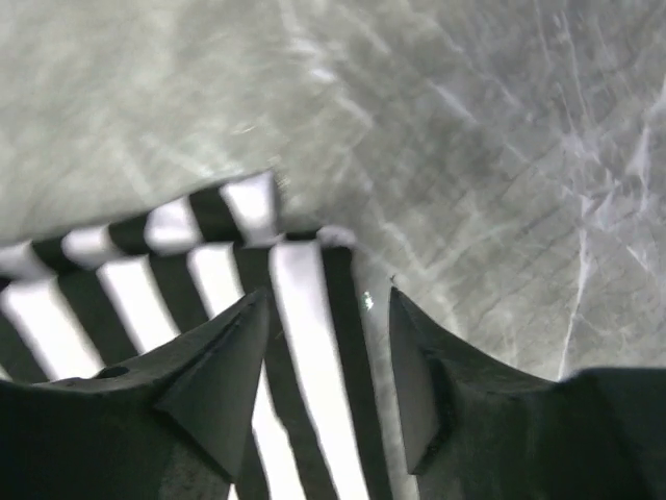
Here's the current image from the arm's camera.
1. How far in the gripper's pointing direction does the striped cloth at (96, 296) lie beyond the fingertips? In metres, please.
To be level with the striped cloth at (96, 296), the gripper must still advance 0.017m.
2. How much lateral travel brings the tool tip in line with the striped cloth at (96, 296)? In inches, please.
The left-right offset of the striped cloth at (96, 296) with respect to the end effector is 4.1in to the left.
